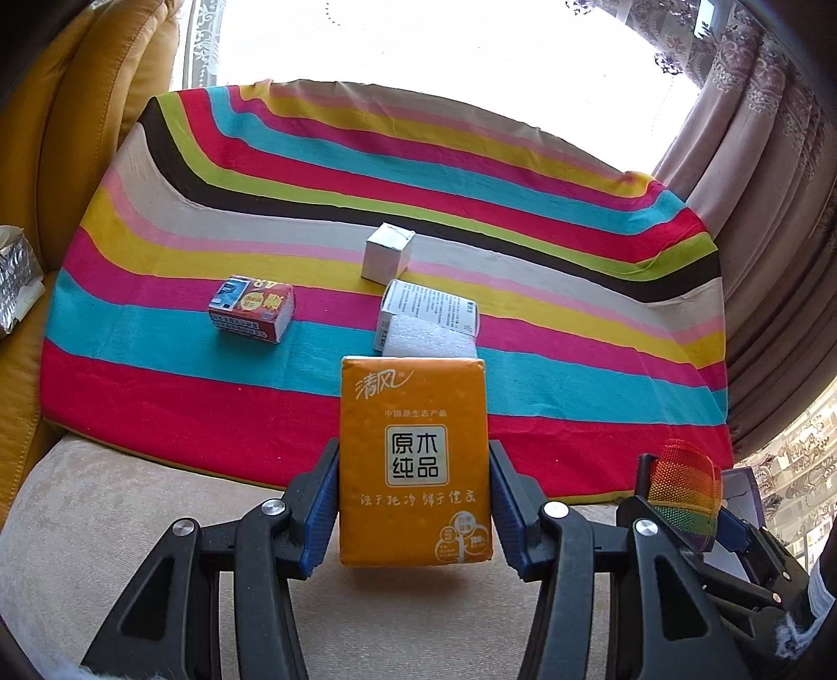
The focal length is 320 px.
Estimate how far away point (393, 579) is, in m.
0.133
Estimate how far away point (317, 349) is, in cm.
22.1
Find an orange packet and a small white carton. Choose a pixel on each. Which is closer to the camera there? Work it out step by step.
Orange packet: pixel (414, 423), depth ≈ 10.0 cm
Small white carton: pixel (387, 251), depth ≈ 25.4 cm
Depths: 10.0 < 25.4
Closer: orange packet
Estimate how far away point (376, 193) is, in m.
0.394
